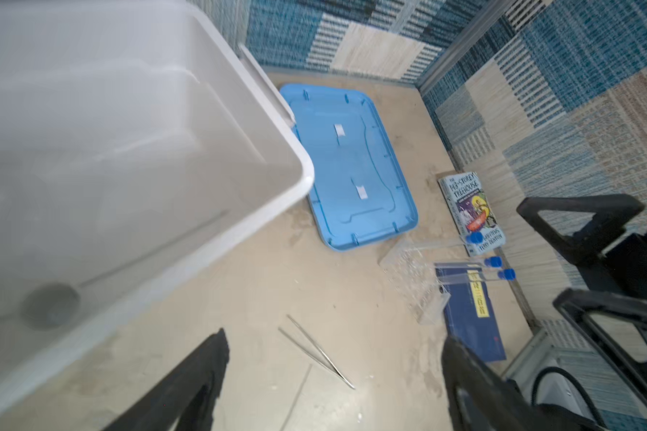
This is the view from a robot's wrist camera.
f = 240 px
Input: Seen from the wrist camera, should the robot steer its gripper left or right to approach the blue lid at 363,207?
Output: Right.
Input: Does hugging the left side of the frame give more or less clearance from the white bin at 153,156 than hugging the right side?
Output: Less.
Input: From the camera's view, which side of the gripper, left or right, is the same side the blue lid is on?
Output: Right.
Input: If the white bin at 153,156 were knocked straight sideways toward the closer of the photo's left and right edges, which edge would it head for, right or left?
Output: Left.
